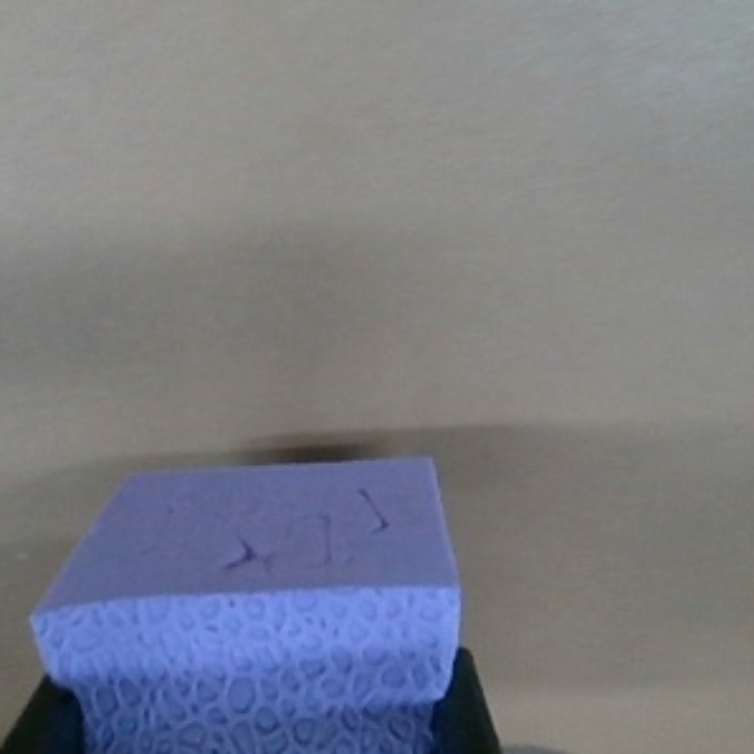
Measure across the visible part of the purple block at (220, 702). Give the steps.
Real size ≈ 5.0 cm
Edges: (83, 705), (438, 698)
Size in pixels = √((438 - 83)² + (705 - 698)²) = 355 px
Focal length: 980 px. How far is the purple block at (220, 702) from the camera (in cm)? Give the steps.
Depth = focal length × real size / size in pixels = 980 × 5.0 / 355 = 13.8 cm
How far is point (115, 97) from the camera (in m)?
0.209
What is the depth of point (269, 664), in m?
0.137
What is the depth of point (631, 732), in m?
0.229
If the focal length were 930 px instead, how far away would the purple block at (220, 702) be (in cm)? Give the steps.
Depth = focal length × real size / size in pixels = 930 × 5.0 / 355 = 13.1 cm
